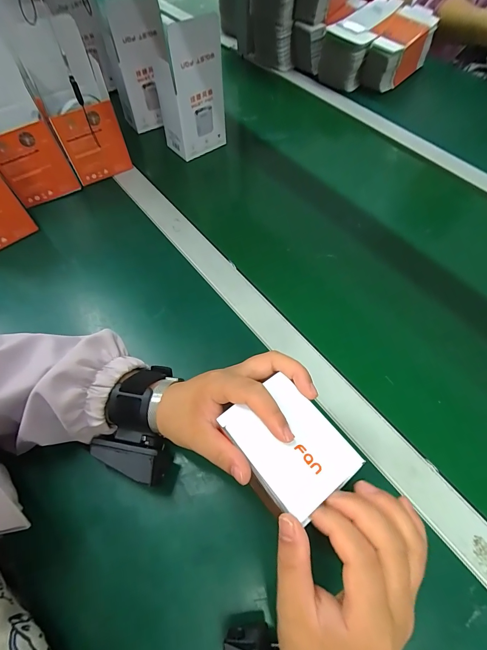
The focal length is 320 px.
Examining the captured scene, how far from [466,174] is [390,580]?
609 millimetres

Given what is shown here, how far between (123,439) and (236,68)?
3.000 ft

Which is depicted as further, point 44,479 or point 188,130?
point 188,130

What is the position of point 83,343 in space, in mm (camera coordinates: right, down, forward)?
(-141, 18, 287)

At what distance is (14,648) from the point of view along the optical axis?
20.1 centimetres

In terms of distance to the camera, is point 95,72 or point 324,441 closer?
point 324,441

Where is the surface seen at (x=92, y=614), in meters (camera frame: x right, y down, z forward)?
(-0.119, 0.230, 0.248)

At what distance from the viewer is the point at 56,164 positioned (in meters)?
0.490

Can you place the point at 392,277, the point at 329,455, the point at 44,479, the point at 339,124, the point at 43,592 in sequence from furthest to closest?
the point at 339,124
the point at 392,277
the point at 44,479
the point at 43,592
the point at 329,455

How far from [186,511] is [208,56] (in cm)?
57.8

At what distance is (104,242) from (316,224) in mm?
342

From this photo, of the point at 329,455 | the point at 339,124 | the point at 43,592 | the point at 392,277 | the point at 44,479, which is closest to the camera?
the point at 329,455

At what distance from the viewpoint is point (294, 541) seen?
178 mm

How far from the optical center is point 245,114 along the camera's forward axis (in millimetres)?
686

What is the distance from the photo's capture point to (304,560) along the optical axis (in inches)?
6.95

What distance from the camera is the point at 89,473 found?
0.304 metres

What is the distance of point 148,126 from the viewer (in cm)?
64.3

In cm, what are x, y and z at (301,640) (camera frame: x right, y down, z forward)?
(3.1, 17.1, 16.7)

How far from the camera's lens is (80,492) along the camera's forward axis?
29.6 cm

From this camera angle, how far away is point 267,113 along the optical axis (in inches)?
26.50

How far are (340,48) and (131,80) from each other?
0.401 metres

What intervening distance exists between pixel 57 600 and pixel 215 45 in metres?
0.655

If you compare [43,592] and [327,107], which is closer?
[43,592]
